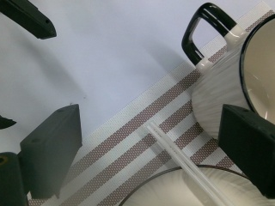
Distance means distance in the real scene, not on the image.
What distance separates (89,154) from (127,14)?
165 mm

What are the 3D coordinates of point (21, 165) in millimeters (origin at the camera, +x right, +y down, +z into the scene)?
(-39, 22, 63)

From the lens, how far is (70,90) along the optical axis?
7.95 inches

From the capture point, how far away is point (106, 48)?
0.211 metres

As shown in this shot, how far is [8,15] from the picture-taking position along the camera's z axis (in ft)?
0.447

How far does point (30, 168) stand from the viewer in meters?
0.063

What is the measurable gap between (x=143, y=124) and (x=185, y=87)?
0.202 ft

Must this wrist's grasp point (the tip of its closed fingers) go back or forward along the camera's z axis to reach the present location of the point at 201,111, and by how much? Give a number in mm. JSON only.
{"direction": "forward", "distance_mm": 61}

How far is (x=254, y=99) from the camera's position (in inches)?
7.93

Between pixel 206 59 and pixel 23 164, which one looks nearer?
pixel 23 164

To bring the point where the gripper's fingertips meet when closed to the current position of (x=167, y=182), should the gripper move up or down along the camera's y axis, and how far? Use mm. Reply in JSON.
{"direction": "down", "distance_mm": 67}

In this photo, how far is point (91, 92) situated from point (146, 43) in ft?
0.273

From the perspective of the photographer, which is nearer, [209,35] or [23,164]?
[23,164]

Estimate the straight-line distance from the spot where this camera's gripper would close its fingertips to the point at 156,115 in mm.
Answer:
88

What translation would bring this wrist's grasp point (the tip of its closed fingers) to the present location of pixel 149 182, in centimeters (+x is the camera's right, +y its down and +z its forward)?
(0.3, 6.2, 4.8)

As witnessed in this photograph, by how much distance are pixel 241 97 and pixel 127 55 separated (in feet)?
0.451

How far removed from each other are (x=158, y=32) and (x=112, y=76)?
0.074 meters

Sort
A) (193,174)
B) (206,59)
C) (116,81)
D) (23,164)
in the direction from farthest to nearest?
1. (116,81)
2. (206,59)
3. (193,174)
4. (23,164)

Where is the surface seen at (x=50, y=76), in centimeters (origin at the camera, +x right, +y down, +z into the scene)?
(-9.6, -2.9, 20.4)

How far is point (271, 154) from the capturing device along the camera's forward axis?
64mm

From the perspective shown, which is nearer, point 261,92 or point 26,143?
point 26,143

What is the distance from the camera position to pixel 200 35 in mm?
217

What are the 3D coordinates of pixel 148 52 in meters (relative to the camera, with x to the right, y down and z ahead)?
(0.012, -0.057, 0.211)

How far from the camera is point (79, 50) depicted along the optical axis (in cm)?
21.0

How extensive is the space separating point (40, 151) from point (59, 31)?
0.622 ft

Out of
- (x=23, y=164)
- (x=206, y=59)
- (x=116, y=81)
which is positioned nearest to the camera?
(x=23, y=164)

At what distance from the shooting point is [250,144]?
2.94 inches
